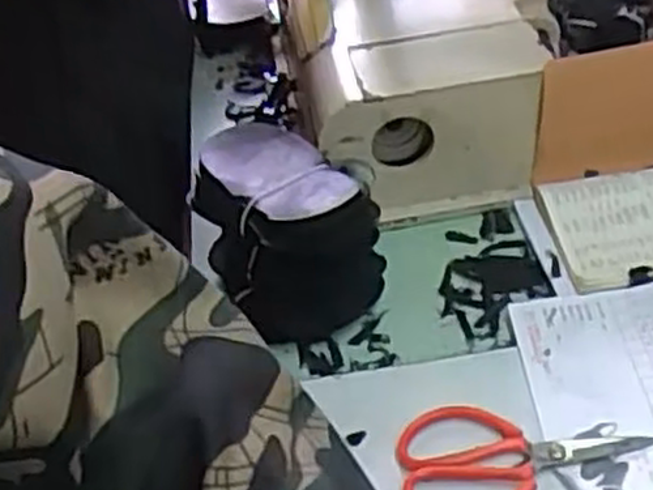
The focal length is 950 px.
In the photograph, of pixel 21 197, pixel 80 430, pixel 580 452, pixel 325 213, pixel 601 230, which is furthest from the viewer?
pixel 601 230

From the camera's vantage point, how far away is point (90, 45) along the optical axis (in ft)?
3.144

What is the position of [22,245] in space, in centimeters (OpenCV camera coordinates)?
(-10.1, 0.0, 32.2)

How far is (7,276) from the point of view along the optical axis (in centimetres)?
31.6

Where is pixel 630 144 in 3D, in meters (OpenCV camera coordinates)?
(0.286, -0.095, 0.886)

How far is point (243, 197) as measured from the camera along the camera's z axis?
80.0cm

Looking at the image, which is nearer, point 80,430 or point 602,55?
point 80,430

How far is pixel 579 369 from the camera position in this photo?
2.476 ft

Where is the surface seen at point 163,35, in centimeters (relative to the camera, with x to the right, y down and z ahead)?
(-16.5, -21.2, 97.8)

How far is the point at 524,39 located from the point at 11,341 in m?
0.648

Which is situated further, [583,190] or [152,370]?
[583,190]

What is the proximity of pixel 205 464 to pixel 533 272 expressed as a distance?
52.2 cm

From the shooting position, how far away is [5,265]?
1.038 ft

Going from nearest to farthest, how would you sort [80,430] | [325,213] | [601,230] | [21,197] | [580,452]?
[21,197] < [80,430] < [580,452] < [325,213] < [601,230]

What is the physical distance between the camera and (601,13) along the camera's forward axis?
1.028 metres

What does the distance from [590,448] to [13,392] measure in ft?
1.609

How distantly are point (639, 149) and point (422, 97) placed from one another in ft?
0.733

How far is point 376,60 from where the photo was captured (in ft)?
2.929

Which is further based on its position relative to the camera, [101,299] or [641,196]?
[641,196]

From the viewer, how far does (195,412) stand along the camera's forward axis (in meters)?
0.385

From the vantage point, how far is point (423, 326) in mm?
815

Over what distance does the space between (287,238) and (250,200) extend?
0.196 ft

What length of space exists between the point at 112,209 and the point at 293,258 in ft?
1.256
